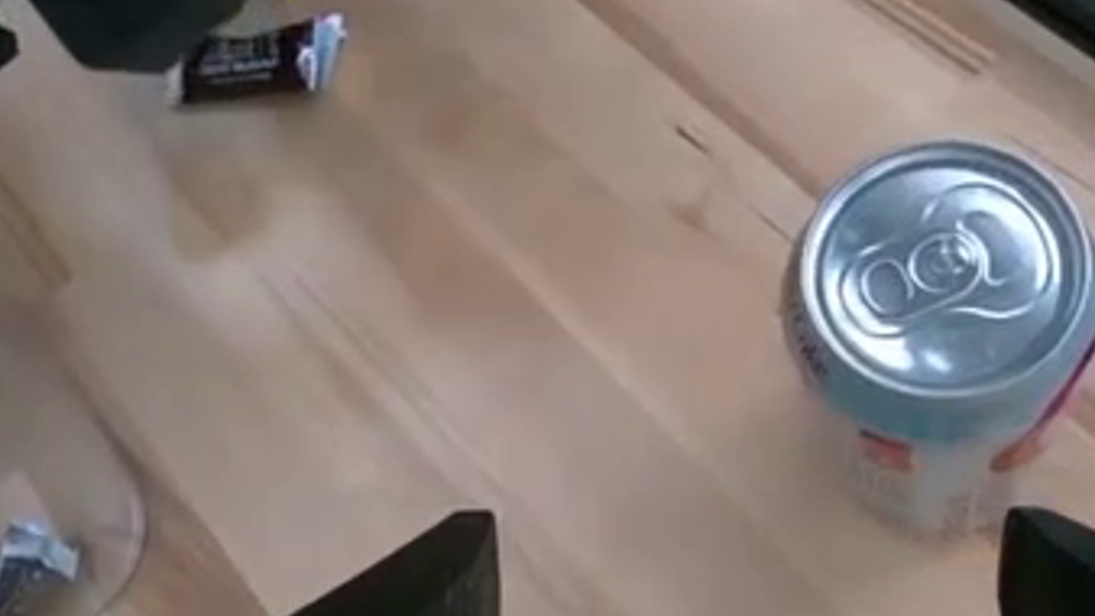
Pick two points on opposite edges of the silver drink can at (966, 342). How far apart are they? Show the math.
Physical size ≈ 5.9 cm
Edges: (795, 250), (1069, 397)
Apparent size = √((1069 − 795)² + (397 − 250)²) = 311 px
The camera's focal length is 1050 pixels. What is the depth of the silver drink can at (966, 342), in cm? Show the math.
Depth = focal length × physical size / apparent size = 1050 × 5.9 / 311 = 19.9 cm
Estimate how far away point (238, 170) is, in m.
0.402
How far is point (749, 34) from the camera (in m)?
0.372
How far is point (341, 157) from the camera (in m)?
0.393
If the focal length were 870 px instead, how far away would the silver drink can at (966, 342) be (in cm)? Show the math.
Depth = focal length × physical size / apparent size = 870 × 5.9 / 311 = 16.5 cm
